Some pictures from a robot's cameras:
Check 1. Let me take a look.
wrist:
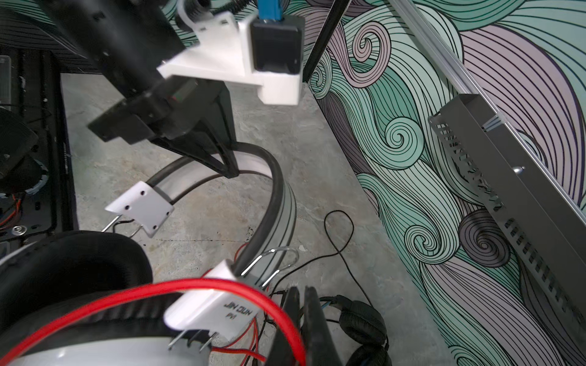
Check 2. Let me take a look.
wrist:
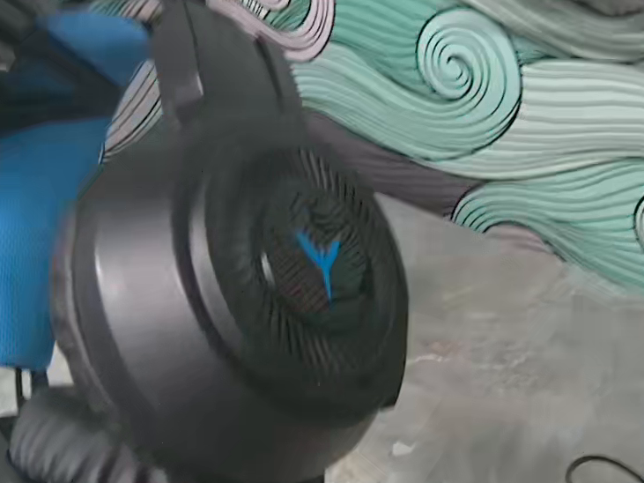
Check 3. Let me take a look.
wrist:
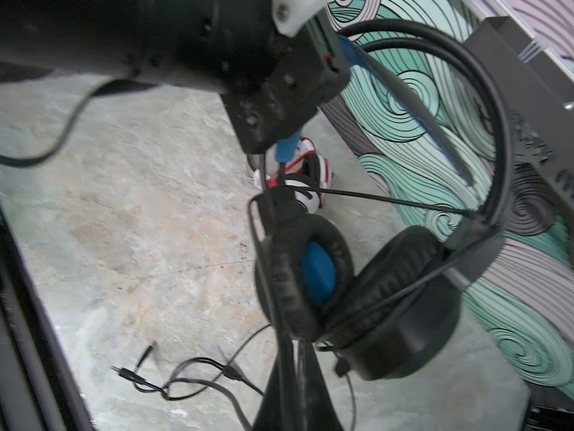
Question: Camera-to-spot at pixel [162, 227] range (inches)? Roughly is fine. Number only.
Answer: 18

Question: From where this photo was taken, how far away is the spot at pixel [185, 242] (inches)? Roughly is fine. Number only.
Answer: 18

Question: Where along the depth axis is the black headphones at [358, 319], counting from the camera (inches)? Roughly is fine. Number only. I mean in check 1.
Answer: 17

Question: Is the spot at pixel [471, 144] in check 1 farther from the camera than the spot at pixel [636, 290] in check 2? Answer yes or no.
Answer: no

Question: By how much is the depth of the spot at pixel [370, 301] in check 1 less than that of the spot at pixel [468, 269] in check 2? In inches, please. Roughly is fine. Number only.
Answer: 6

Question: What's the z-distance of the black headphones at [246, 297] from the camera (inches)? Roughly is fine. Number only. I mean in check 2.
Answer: 5

